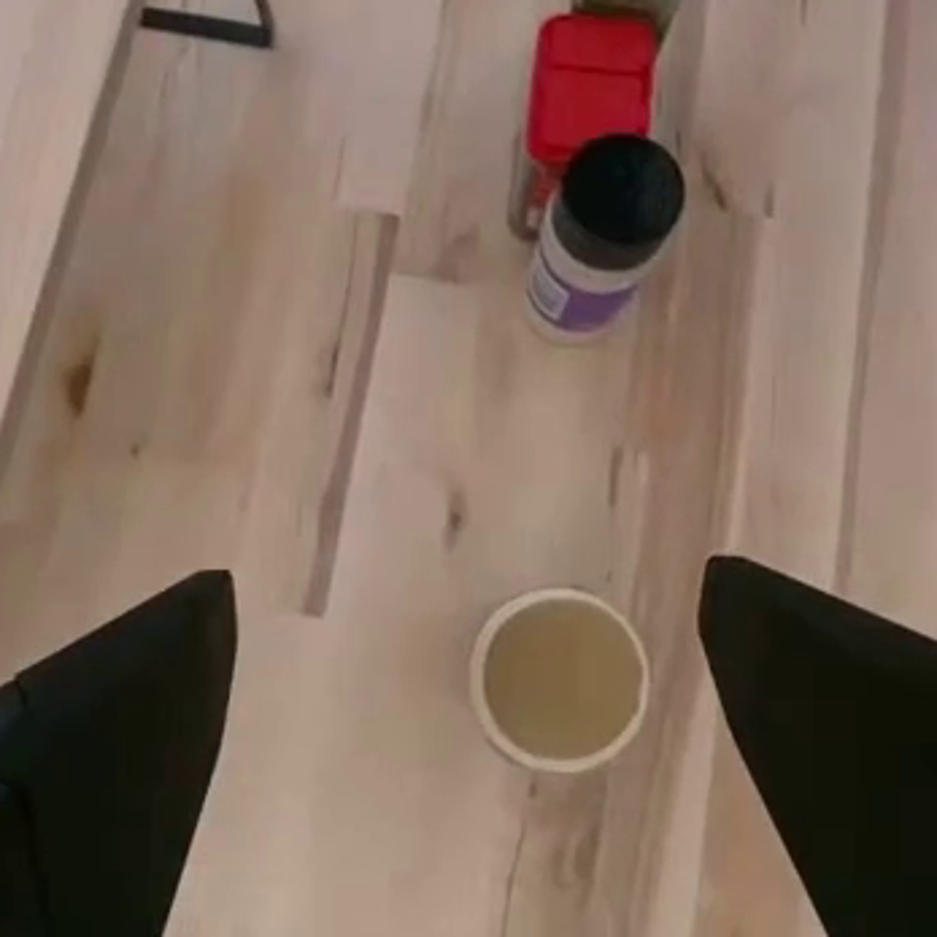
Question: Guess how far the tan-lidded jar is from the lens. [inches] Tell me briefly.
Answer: Somewhere near 11.1 in.

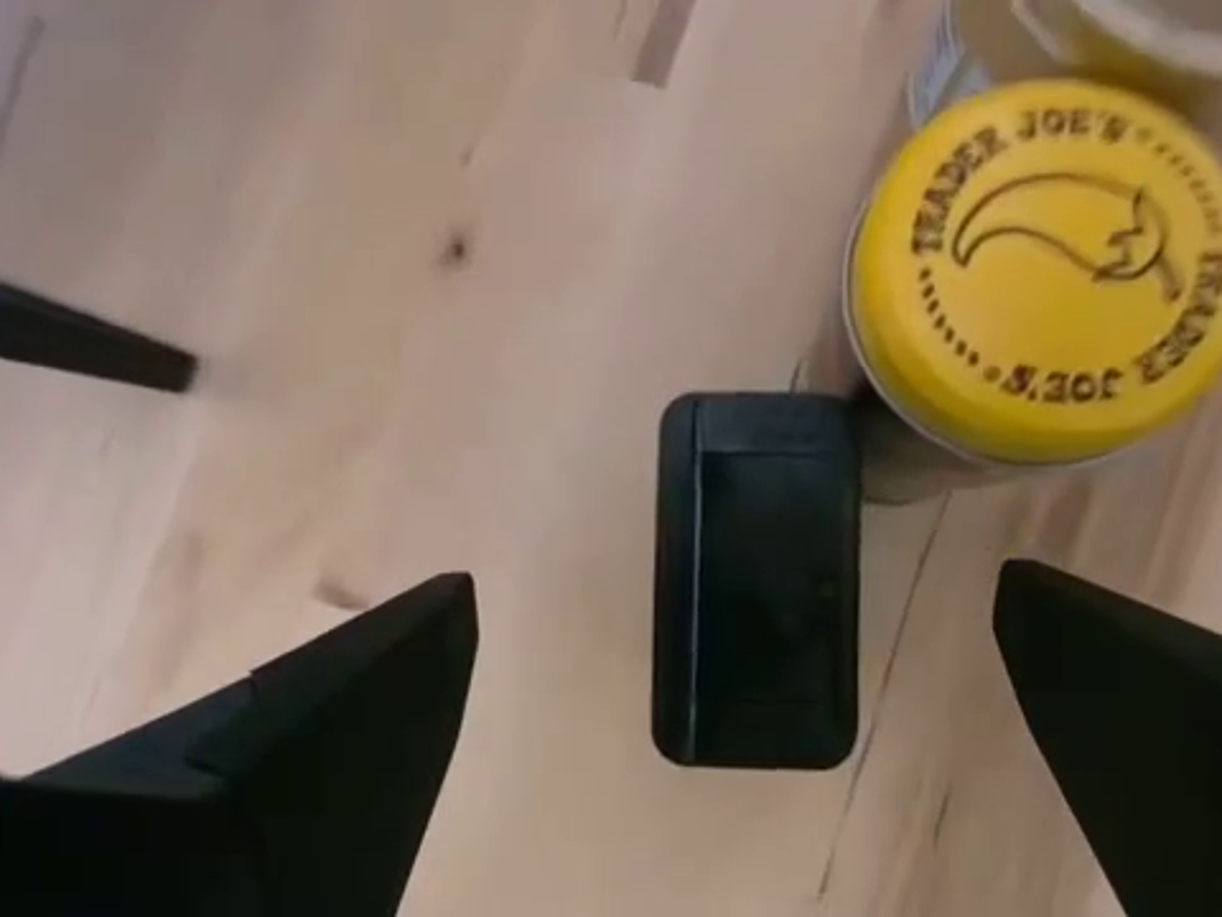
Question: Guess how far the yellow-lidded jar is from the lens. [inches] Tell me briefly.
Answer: Somewhere near 3.9 in.

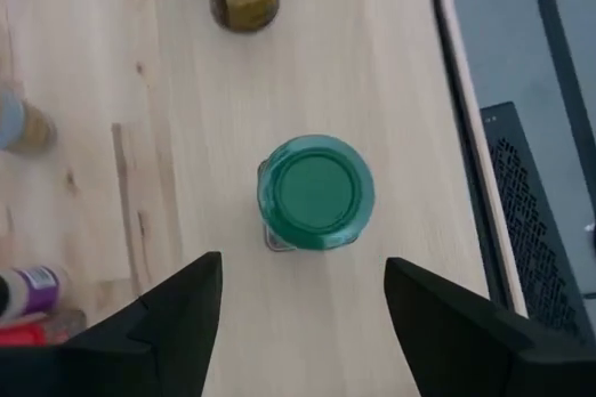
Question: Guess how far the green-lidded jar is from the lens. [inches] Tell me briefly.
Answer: Somewhere near 5.5 in.

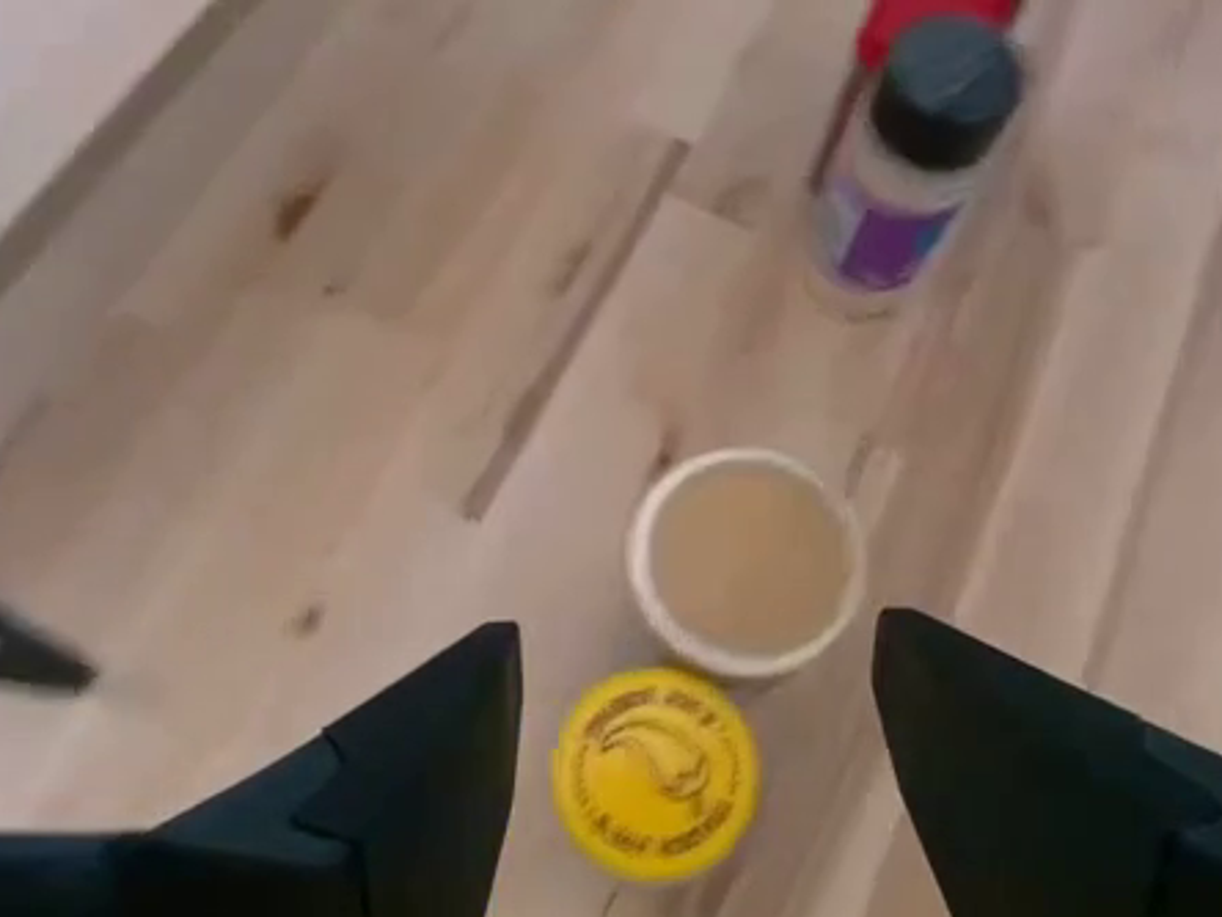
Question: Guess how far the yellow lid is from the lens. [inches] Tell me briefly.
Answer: Somewhere near 8.0 in.

